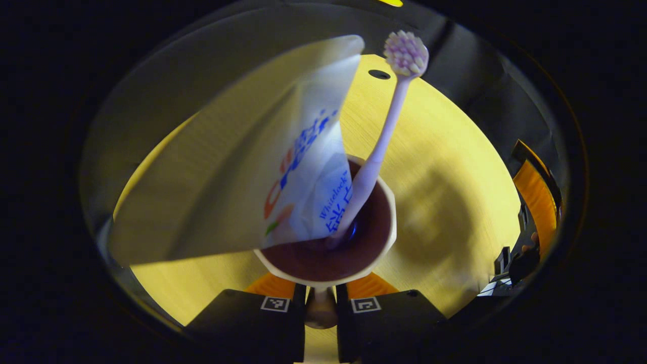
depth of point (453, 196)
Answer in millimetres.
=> 184 mm
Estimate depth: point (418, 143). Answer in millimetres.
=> 208 mm
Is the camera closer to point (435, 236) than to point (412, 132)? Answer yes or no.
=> yes
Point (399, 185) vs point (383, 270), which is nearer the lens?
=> point (383, 270)
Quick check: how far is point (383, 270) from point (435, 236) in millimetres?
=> 90 mm
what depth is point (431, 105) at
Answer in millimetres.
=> 220 mm
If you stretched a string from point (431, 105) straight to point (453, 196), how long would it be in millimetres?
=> 194 mm
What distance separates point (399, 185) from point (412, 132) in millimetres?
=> 105 mm
